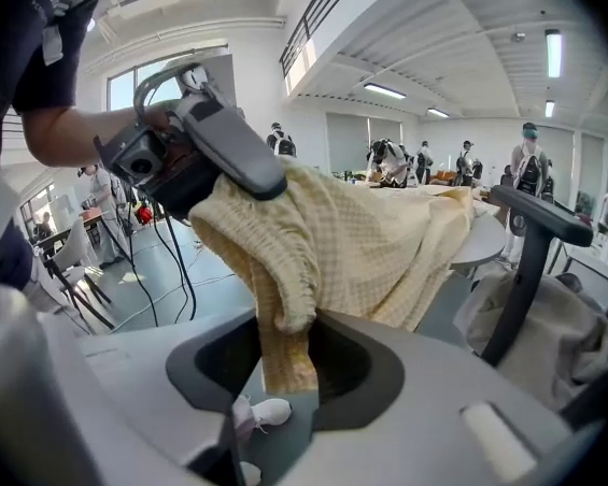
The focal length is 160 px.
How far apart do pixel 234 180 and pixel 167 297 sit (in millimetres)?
1457

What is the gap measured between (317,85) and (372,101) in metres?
2.023

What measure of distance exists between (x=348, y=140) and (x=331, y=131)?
0.580 metres

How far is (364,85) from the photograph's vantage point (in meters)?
2.319

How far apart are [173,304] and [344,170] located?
4.990 m

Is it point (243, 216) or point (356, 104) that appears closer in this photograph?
point (243, 216)

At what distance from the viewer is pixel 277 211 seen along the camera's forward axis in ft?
0.309

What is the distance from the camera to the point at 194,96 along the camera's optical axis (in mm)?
70

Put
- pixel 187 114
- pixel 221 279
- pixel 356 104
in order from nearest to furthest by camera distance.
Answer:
pixel 187 114, pixel 221 279, pixel 356 104

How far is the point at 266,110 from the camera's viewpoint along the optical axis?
3.173 meters

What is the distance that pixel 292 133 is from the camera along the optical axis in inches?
144.19

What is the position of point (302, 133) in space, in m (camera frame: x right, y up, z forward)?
(0.018, 2.871, 3.755)

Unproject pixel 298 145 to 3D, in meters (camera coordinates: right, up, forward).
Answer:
(-0.106, 2.553, 3.840)

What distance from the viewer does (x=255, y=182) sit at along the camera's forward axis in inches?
3.13

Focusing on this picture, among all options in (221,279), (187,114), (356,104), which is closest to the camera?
(187,114)

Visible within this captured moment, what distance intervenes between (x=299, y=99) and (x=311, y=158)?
1641 millimetres

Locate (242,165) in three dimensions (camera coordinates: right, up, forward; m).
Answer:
(-0.032, 0.042, 0.077)

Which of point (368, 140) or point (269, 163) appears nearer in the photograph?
point (269, 163)

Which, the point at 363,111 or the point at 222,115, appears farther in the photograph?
the point at 363,111

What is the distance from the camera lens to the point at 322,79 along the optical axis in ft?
8.211

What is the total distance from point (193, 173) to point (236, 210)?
6.5 centimetres

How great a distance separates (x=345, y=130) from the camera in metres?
4.103

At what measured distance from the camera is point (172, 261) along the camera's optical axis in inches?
58.08
